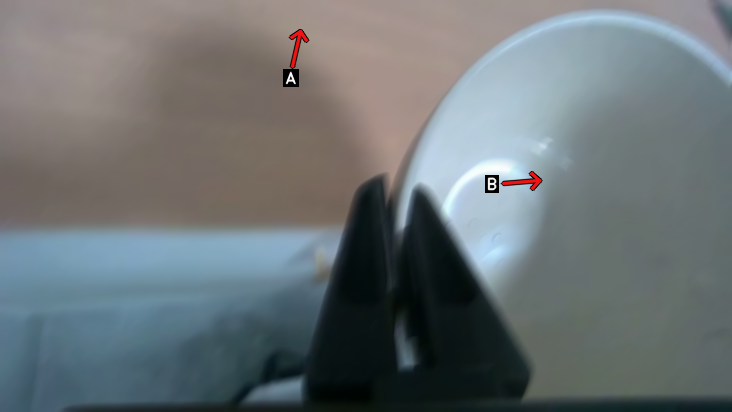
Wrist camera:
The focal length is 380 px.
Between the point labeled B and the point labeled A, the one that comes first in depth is the point labeled B.
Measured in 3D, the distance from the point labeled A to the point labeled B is 17.5 centimetres.
